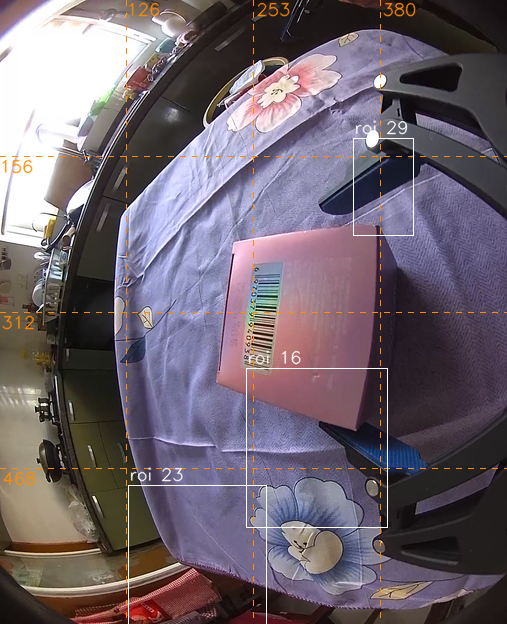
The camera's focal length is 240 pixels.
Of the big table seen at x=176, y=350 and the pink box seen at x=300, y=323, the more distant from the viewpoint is the big table.
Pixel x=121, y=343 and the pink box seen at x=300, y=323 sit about 31.6cm from each other.
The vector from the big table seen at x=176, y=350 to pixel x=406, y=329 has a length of 22.1cm.
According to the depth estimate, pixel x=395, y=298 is 10.8cm from the camera.
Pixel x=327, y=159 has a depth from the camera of 15.1cm.
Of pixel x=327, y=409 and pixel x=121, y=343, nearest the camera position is pixel x=327, y=409.
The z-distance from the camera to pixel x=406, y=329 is 11.2cm.
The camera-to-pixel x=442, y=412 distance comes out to 9.1cm.
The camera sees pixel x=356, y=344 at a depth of 8.0cm.
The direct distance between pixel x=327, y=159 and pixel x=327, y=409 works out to 17.1cm.
